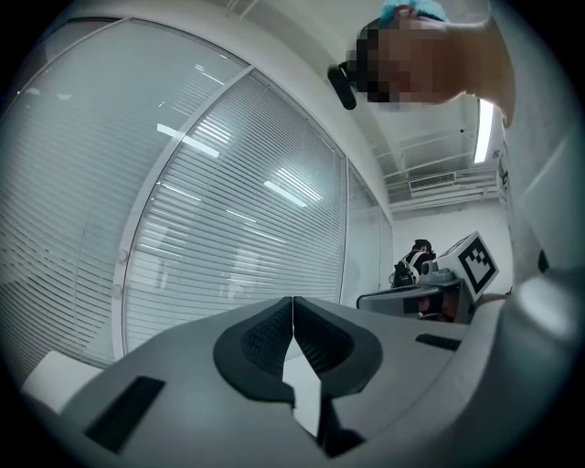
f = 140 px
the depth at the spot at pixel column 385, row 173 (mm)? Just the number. 2439
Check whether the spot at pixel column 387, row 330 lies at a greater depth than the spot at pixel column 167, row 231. nope
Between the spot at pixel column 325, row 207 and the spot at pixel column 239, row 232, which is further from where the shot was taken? spot at pixel column 325, row 207
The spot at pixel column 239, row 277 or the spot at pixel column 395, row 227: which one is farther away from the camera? spot at pixel column 395, row 227
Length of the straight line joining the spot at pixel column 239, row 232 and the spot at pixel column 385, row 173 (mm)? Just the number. 3145
